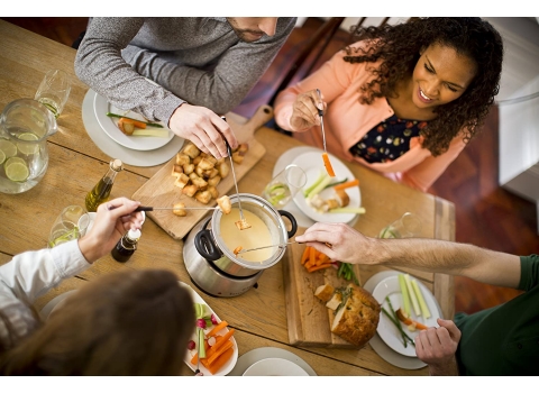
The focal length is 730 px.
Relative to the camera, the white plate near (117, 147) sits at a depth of 1.6 m.
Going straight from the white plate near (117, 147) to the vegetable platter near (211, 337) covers 0.5 m.
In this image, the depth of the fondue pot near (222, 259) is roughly 1.5 m.
